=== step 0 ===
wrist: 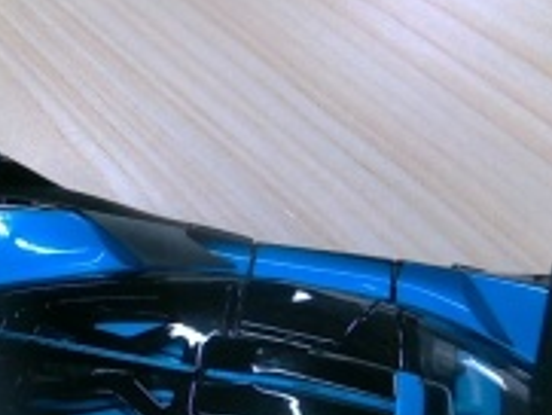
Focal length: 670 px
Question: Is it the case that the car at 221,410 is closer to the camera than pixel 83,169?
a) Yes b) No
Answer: a) Yes

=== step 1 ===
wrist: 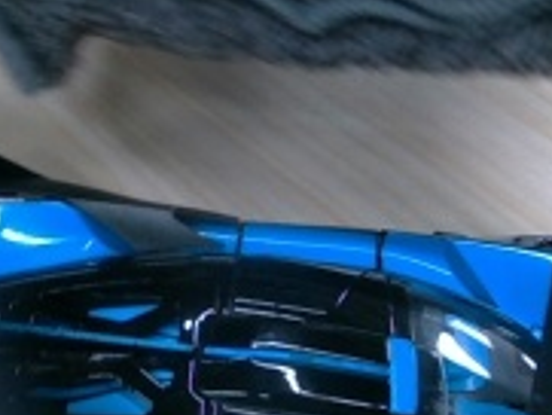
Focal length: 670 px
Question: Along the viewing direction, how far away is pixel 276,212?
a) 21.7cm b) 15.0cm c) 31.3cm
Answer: b) 15.0cm

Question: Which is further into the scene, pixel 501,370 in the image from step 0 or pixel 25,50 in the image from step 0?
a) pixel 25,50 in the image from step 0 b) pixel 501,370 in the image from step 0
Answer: a) pixel 25,50 in the image from step 0

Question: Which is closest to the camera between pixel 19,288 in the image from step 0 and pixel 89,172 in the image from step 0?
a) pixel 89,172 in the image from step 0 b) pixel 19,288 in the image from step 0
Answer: b) pixel 19,288 in the image from step 0

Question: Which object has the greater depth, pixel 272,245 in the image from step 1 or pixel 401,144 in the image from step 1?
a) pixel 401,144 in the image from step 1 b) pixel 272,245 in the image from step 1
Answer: a) pixel 401,144 in the image from step 1

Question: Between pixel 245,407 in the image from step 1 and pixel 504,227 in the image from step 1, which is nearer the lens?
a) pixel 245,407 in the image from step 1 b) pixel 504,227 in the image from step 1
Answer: a) pixel 245,407 in the image from step 1

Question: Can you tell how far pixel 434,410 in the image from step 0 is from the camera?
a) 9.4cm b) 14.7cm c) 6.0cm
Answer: a) 9.4cm

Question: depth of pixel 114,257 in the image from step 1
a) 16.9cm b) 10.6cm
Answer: b) 10.6cm

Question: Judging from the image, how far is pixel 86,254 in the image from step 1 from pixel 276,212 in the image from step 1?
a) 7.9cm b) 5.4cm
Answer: b) 5.4cm

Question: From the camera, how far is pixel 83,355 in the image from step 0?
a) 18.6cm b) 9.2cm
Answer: b) 9.2cm

